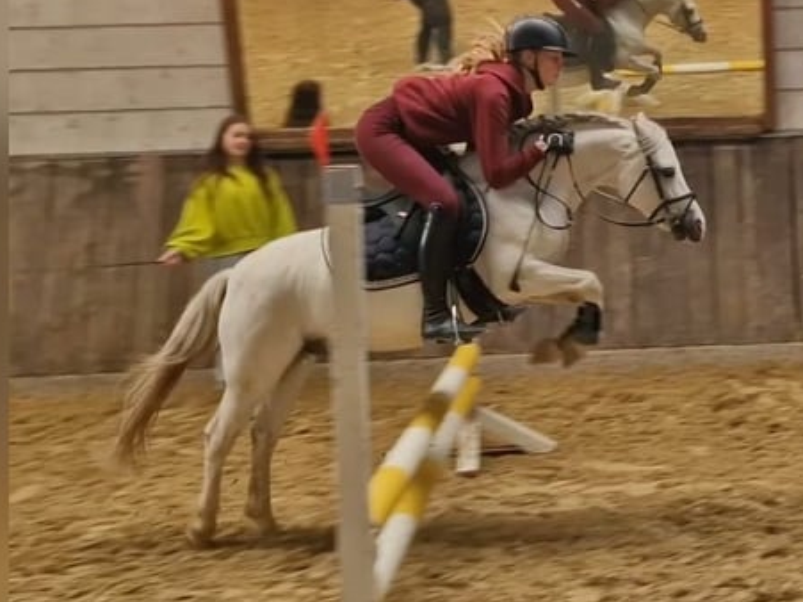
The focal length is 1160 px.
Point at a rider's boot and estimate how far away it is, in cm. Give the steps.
Pixel: (440, 280)
Edge pixels: (431, 203), (447, 342)
Size in the image = √((447 − 431)² + (342 − 203)²) = 140 px
Real size ≈ 45.1 cm
Depth = focal length × real size / size in the image = 1160 × 45.1 / 140 = 373.7 cm
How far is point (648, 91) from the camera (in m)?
3.902
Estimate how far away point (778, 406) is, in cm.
418.0
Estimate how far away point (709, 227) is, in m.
3.935
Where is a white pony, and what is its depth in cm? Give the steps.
Pixel: (303, 296)
Edge pixels: (116, 440), (677, 157)
Size in the image = √((677 − 116)² + (440 − 157)²) = 628 px
Real size ≈ 200.2 cm
Depth = focal length × real size / size in the image = 1160 × 200.2 / 628 = 369.8 cm
